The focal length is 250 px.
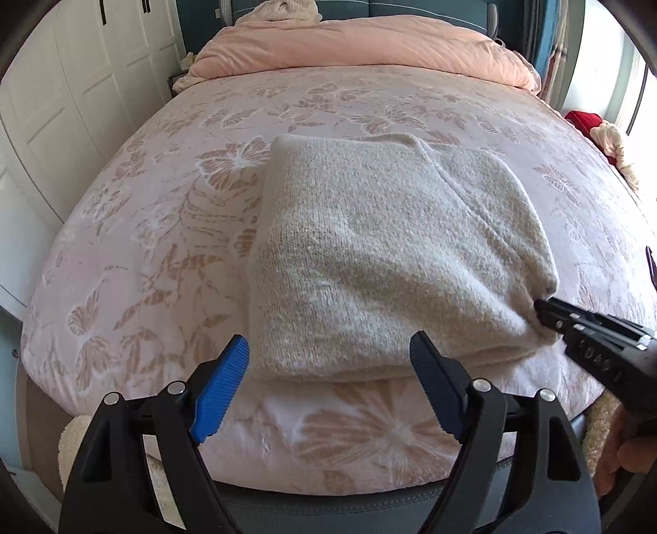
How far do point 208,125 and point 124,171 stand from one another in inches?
7.72

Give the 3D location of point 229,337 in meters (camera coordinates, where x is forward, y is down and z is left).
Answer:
(0.185, 0.057, 0.078)

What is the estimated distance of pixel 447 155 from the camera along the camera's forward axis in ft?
0.754

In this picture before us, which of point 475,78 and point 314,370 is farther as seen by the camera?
point 475,78

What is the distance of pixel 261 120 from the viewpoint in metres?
0.407

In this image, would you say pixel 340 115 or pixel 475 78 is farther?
pixel 475 78

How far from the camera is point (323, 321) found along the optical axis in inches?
5.59

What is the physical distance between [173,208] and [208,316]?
0.171m

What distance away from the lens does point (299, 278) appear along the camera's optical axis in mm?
151

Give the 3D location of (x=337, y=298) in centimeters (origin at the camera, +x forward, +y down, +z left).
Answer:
(14.8, 1.9, -0.6)

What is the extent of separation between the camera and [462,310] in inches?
5.43

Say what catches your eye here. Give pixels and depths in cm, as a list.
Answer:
- bed (136, 255): 23.2 cm

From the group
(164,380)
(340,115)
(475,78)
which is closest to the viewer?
(164,380)

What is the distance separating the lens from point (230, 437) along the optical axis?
0.479ft

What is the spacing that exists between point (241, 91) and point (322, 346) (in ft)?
2.273

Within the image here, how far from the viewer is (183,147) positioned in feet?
1.209

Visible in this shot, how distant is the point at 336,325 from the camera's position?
0.141m

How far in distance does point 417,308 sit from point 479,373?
0.302 ft
